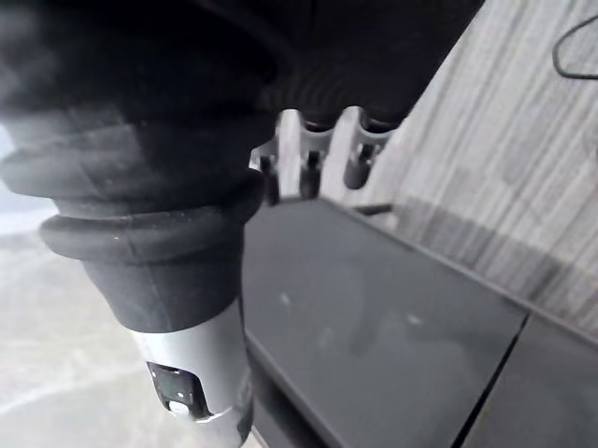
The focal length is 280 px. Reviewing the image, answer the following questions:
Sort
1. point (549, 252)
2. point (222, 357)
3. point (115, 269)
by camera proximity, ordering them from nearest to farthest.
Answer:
point (115, 269)
point (222, 357)
point (549, 252)

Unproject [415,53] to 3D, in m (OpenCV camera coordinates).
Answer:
(0.029, -0.044, 0.067)

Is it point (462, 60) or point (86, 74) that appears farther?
point (462, 60)

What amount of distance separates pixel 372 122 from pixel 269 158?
0.197 feet

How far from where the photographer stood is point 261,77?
56 mm

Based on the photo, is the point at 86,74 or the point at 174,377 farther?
the point at 174,377

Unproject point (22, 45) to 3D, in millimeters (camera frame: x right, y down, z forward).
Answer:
(-34, -24, 35)

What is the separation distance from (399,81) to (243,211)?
5.5 cm

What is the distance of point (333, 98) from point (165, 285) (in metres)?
0.066

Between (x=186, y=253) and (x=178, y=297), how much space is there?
0.013 metres

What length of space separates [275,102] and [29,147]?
0.175 feet

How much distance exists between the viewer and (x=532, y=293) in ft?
1.849

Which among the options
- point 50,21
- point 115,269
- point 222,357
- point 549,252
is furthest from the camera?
point 549,252

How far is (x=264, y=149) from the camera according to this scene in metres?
0.153

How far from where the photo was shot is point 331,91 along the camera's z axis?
0.077 m

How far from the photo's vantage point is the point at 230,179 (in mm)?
59

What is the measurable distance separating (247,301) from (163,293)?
225 millimetres

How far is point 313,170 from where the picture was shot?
0.176m

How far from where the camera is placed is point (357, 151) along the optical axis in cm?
15.2

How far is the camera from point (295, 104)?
82mm

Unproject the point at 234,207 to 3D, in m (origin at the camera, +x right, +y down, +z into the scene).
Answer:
(-0.012, -0.006, 0.060)

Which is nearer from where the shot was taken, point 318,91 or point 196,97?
point 196,97

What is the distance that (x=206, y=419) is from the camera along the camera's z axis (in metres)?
0.085
